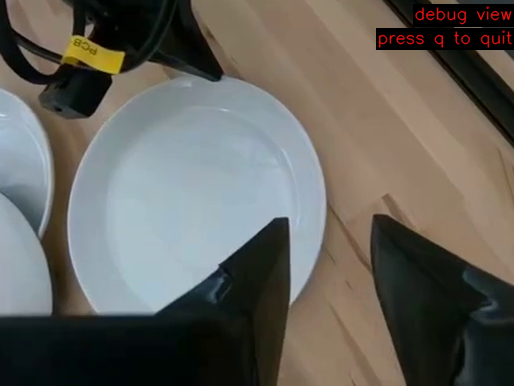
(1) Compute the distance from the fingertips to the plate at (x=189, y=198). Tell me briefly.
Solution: Around 10.0 inches, I'd say.
